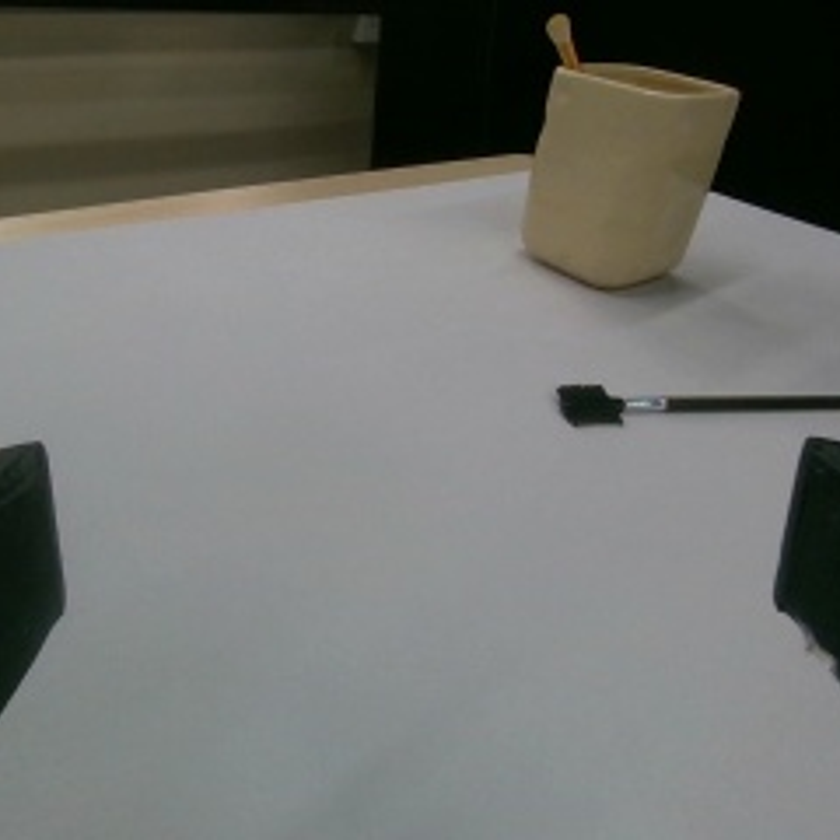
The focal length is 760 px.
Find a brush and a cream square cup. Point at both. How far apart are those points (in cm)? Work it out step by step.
Brush: pixel (586, 407), depth ≈ 32.6 cm
Cream square cup: pixel (638, 120), depth ≈ 39.0 cm
Offset across the image ≈ 15.7 cm
Depth offset = 39.0 − 32.6 = 6.4 cm
Straight-line distance = √(offset across the image² + depth offset²) = √(15.7² + 6.4²) = 17.0 cm
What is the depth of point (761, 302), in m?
0.454
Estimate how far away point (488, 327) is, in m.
0.393
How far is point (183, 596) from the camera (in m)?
0.222
